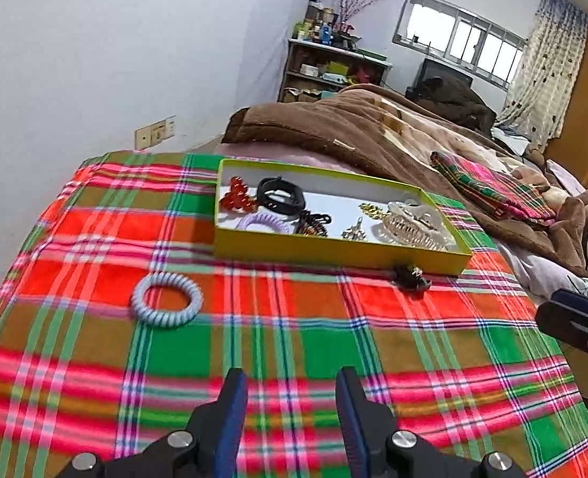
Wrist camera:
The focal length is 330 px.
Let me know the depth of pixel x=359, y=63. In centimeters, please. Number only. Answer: 215.1
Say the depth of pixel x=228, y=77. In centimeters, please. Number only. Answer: 153.7
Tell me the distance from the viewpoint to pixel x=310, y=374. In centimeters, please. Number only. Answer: 20.6
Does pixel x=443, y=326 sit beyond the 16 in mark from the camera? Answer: no
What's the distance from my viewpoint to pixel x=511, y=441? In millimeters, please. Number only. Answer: 178
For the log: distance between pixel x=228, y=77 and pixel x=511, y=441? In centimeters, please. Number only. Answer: 176.3
